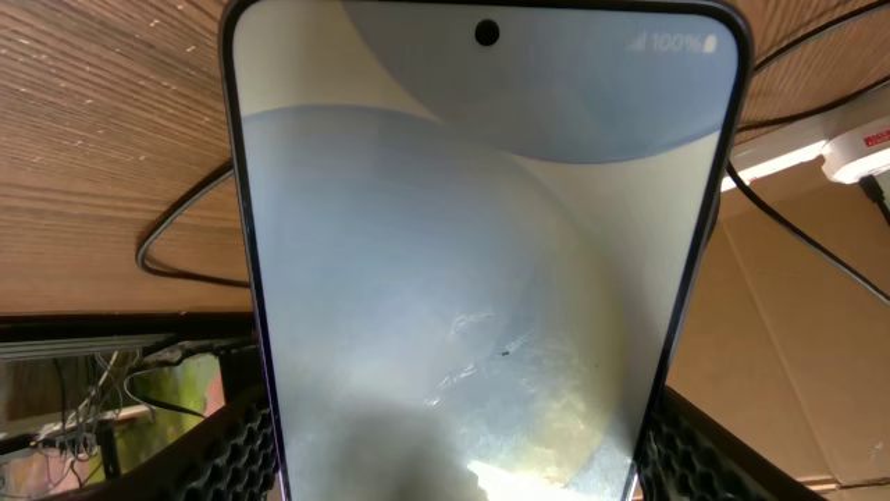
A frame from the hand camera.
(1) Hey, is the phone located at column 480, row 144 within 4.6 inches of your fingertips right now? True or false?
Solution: True.
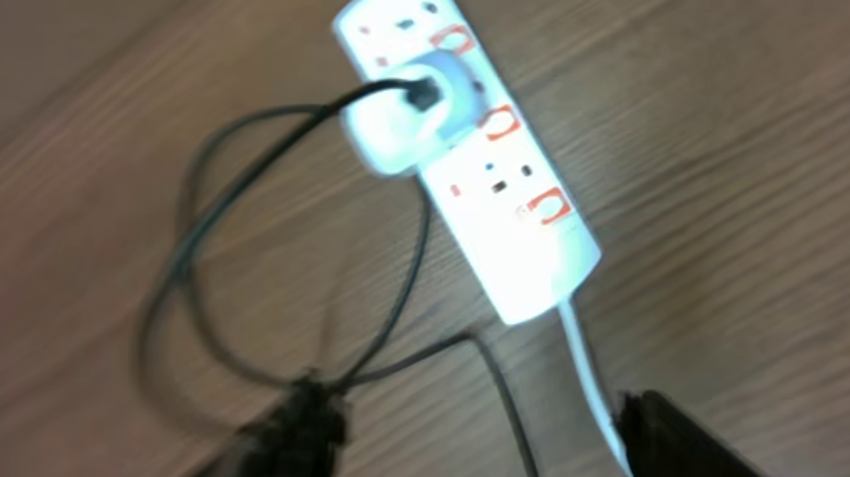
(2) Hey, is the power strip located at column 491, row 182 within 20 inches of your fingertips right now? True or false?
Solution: True.
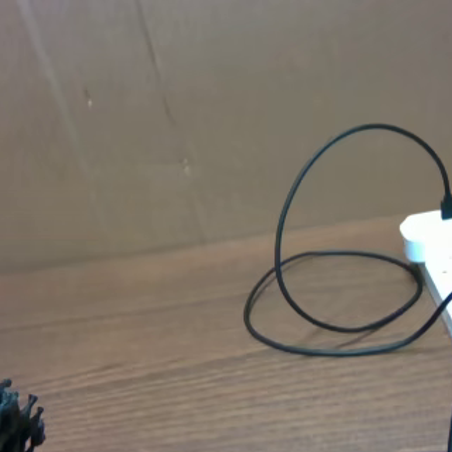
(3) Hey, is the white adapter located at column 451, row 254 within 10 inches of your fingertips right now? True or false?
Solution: False.
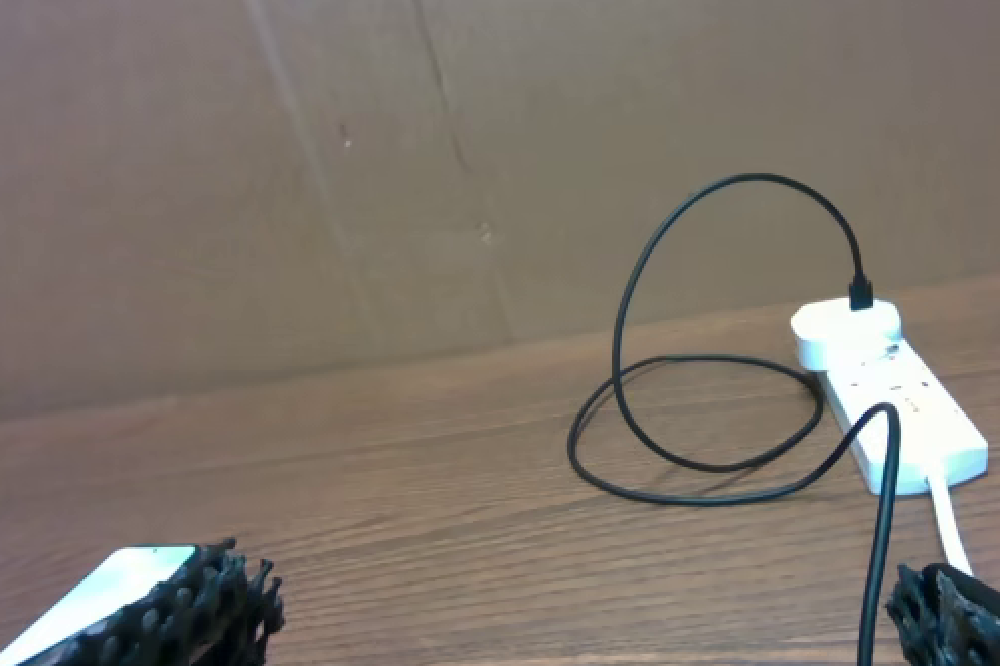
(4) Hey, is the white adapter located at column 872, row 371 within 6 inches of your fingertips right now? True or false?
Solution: False.
